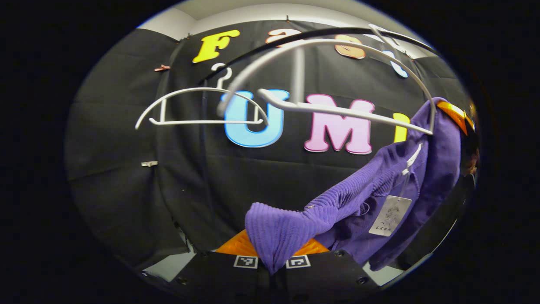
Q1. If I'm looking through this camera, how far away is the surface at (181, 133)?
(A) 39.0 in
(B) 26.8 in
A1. (B)

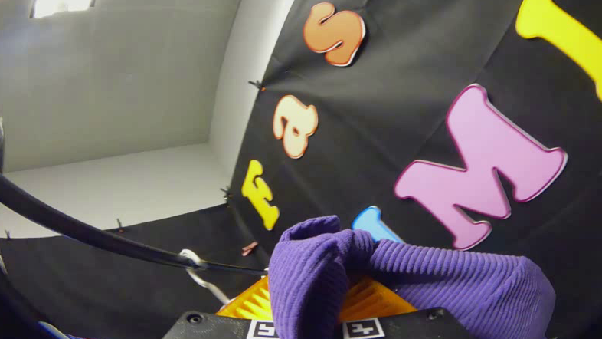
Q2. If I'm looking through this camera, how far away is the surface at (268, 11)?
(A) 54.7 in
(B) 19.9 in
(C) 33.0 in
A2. (A)

